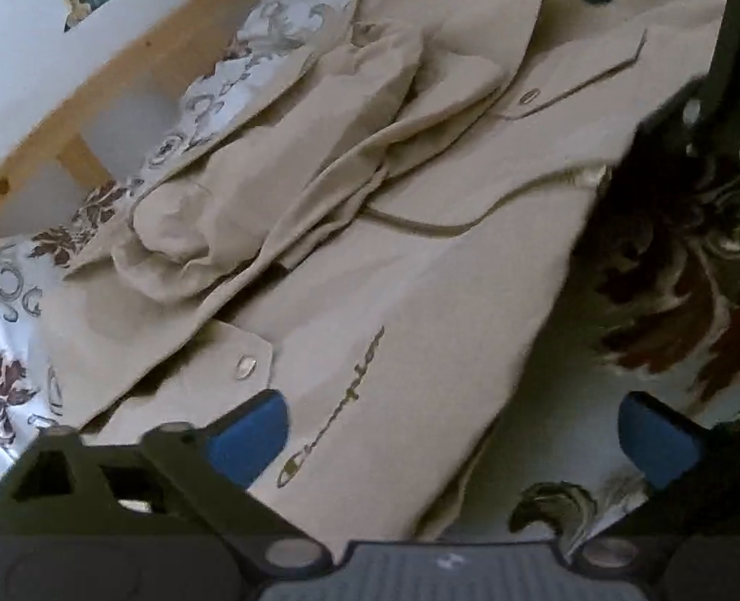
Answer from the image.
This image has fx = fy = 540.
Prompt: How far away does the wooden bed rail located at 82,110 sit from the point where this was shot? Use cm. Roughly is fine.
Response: ~65 centimetres

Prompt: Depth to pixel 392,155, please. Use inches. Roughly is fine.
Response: ~14 inches

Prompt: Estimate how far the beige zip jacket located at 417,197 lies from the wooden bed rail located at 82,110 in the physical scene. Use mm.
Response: ~579 millimetres

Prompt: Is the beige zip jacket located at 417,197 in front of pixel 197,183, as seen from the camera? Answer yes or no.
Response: yes

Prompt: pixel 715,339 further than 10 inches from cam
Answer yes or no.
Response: no

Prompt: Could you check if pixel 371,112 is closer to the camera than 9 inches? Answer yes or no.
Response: no

